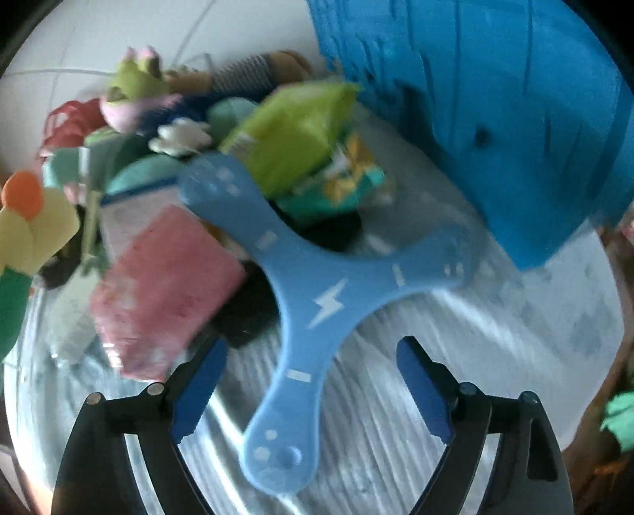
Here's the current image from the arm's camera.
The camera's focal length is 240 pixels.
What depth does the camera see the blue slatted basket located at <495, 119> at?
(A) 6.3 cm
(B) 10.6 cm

B

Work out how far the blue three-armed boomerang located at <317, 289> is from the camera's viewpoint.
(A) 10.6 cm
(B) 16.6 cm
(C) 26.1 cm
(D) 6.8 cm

B

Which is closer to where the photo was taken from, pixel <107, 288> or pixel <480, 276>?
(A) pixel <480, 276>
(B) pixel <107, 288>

B

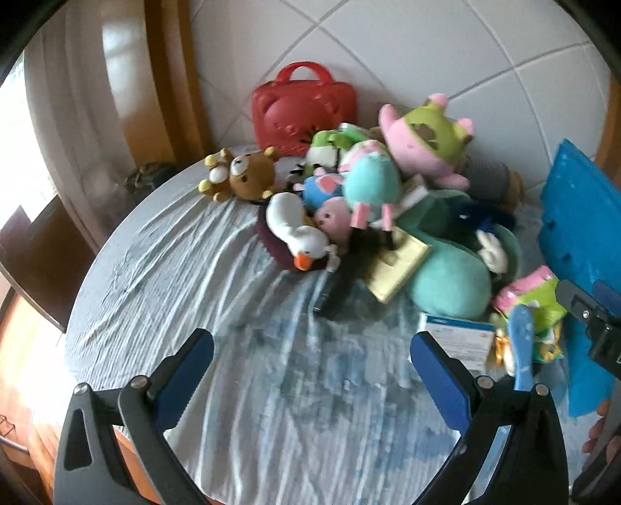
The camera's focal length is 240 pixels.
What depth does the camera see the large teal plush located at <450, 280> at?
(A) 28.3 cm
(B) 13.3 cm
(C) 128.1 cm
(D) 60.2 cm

A

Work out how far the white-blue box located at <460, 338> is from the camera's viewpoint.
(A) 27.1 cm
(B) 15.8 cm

A

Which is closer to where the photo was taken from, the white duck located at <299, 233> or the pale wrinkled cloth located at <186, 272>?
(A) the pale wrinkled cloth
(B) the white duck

B

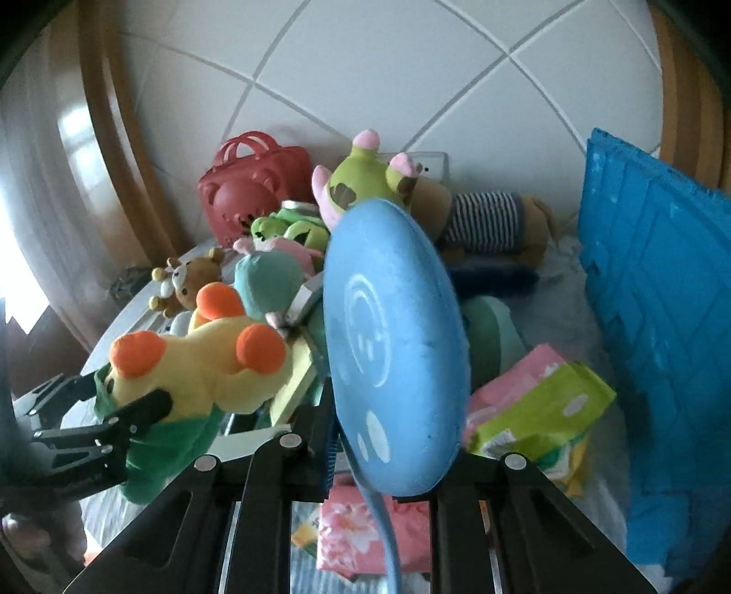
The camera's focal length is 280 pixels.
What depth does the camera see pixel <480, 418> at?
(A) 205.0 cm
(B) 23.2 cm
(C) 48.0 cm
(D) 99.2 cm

B

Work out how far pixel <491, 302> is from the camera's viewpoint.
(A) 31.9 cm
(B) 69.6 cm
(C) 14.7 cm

A

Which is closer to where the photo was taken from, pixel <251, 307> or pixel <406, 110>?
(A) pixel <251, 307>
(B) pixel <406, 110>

A

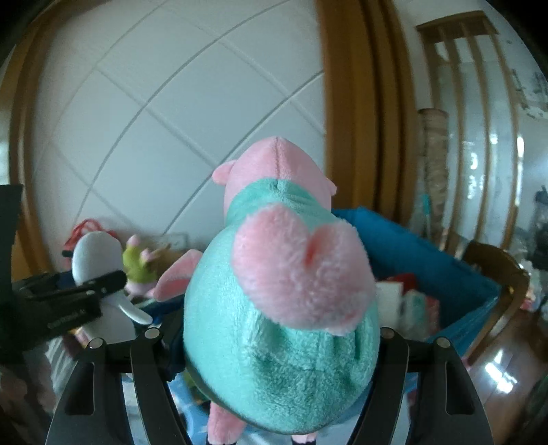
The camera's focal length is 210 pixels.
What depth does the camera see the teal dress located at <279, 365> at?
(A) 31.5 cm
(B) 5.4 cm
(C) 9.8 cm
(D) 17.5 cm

B

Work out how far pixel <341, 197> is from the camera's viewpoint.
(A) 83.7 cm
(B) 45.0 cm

A

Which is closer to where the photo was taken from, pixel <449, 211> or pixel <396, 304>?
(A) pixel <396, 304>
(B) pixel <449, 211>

A

